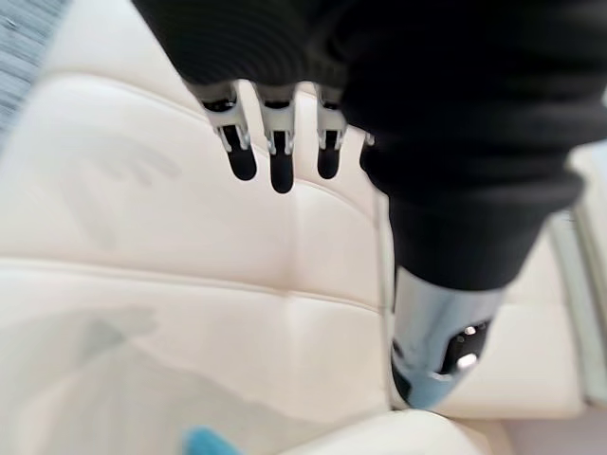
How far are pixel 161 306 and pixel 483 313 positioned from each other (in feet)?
0.866

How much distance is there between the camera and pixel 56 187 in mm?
246

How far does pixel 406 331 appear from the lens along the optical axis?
0.106 meters

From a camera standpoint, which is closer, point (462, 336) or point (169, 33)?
point (169, 33)

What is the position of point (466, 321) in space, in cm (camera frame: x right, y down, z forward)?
(4.7, 2.6, 8.8)

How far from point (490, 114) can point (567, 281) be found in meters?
0.695

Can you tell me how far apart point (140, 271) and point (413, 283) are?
0.843ft

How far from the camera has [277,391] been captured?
0.333 meters

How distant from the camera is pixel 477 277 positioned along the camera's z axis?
0.230 feet

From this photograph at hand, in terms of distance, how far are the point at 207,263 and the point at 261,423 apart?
182 mm

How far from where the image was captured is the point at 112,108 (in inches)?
11.49

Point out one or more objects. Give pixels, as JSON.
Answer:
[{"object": "cushion", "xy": [207, 442]}]

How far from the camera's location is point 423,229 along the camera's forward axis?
6.7 centimetres

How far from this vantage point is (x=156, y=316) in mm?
259

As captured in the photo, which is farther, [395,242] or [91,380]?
[91,380]

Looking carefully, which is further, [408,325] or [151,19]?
[408,325]

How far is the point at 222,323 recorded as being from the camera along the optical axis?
30.6cm

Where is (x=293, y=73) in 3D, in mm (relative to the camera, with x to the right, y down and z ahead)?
(-5, -40, 72)
